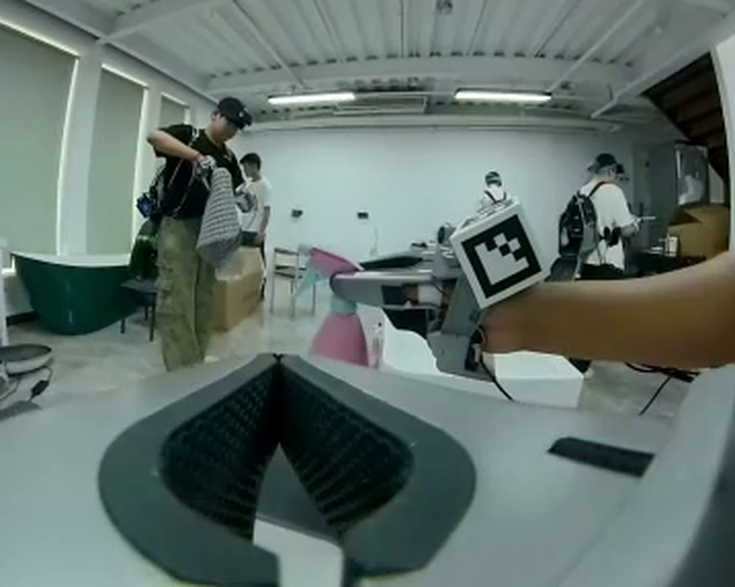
depth at the pink bottle at <344, 336> (meters) = 0.34
measured depth of the point at <490, 48> (meters) = 2.72
the point at <87, 242> rearward offset from the point at <103, 285> (meters) = 0.38
the point at <467, 56> z distance from camera (meters) = 2.90
the point at <87, 140> z-depth (meters) = 1.92
sensor-to-point at <15, 191> distance (meters) = 1.44
point-to-point distance the point at <103, 285>–the pink bottle at <344, 336> (meters) = 2.67
the point at <125, 242> z-depth (meters) = 2.94
